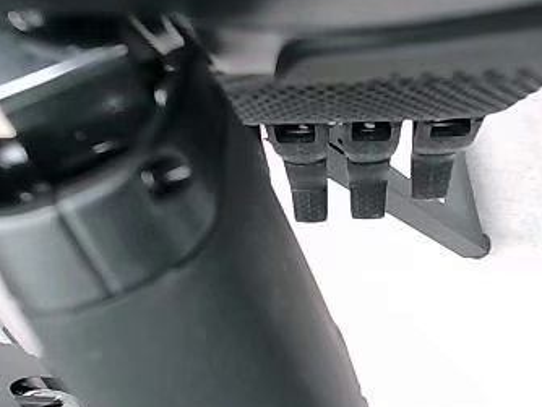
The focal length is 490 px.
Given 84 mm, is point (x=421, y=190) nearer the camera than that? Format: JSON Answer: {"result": false}
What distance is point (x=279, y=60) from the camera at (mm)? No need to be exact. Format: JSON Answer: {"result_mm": 66}
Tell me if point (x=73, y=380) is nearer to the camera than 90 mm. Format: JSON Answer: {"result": true}
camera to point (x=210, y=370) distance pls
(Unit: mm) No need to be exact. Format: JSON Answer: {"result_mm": 56}
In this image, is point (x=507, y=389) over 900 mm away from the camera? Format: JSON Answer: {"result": false}
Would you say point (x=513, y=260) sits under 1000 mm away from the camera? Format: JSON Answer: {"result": true}
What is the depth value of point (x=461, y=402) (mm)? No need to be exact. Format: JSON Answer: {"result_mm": 487}
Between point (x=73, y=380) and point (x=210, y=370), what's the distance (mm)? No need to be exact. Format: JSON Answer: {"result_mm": 16}
